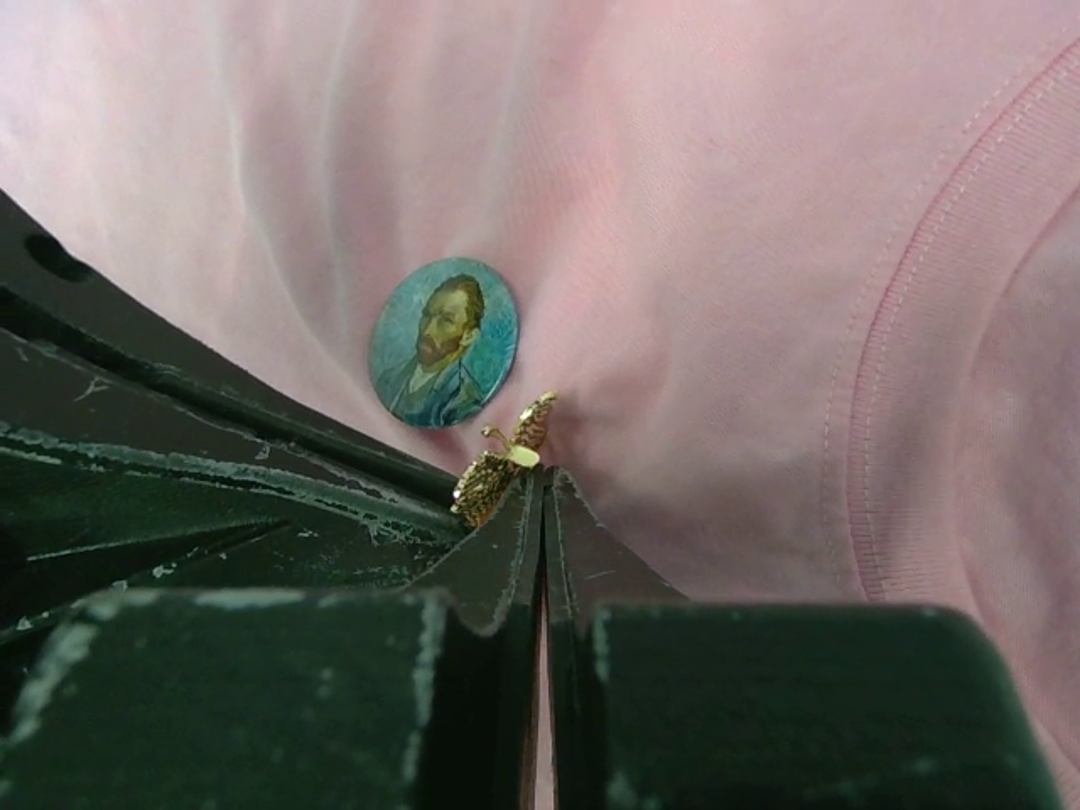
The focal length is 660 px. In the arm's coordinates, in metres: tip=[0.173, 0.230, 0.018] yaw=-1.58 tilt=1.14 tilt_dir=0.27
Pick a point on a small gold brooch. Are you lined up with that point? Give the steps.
Small gold brooch: at (490, 476)
Going straight down, the gripper lands at: (552, 484)
Gap right in the image ≈ -0.003 m
Gap up in the image ≈ 0.001 m
Image right, in the arm's axes = (cos(yaw), sin(yaw)) = (cos(-1.58), sin(-1.58)) = (-0.009, -1.000)
Image up, in the arm's axes = (-sin(yaw), cos(yaw)) = (1.000, -0.009)
Move = gap right · image right + gap up · image up = -0.003 · (-0.009, -1.000) + 0.001 · (1.000, -0.009) = (0.001, 0.003) m
Target = tip + move = (0.173, 0.230) + (0.001, 0.003) = (0.174, 0.233) m
Length of the move = √(0.001² + 0.003²) = 0.003 m
Lined up (within 0.02 m)? 0.003 < 0.02, so yes
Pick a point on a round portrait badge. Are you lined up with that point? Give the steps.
Round portrait badge: at (444, 338)
Going straight down, the gripper lands at: (552, 484)
Gap right in the image ≈ -0.029 m
Gap up in the image ≈ 0.039 m
Image right, in the arm's axes = (cos(yaw), sin(yaw)) = (cos(-1.58), sin(-1.58)) = (-0.009, -1.000)
Image up, in the arm's axes = (-sin(yaw), cos(yaw)) = (1.000, -0.009)
Move = gap right · image right + gap up · image up = -0.029 · (-0.009, -1.000) + 0.039 · (1.000, -0.009) = (0.039, 0.029) m
Target = tip + move = (0.173, 0.230) + (0.039, 0.029) = (0.212, 0.259) m
Length of the move = √(0.039² + 0.029²) = 0.049 m
Lined up (within 0.02 m)? 0.049 ≥ 0.02, so no
